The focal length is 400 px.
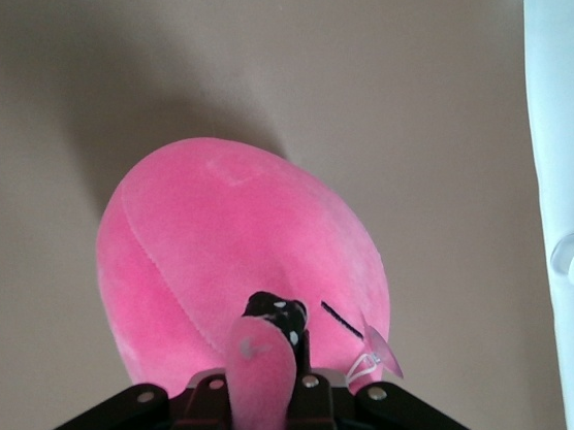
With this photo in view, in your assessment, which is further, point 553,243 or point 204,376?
point 553,243

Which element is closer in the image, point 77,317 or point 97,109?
point 97,109

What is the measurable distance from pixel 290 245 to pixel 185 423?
0.162 metres

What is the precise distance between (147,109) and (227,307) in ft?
0.581

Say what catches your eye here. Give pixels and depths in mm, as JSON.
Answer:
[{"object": "dark eye", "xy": [279, 313], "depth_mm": 185}]

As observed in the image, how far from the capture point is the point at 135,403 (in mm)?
109

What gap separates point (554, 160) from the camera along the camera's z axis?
0.429m

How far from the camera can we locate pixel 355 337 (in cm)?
22.0

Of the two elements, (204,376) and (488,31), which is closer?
(204,376)

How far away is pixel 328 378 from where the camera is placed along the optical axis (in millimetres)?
122

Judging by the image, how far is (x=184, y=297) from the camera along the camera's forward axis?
0.806ft

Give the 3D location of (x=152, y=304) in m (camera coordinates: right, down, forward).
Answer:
(-0.085, 0.056, 0.255)

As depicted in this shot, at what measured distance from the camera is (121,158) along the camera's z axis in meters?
0.324

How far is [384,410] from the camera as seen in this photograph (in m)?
0.102

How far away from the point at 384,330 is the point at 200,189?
157 millimetres

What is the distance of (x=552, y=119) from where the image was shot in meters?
0.412

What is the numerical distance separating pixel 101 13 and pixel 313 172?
0.207m

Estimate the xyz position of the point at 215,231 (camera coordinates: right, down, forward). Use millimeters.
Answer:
(-46, 11, 261)
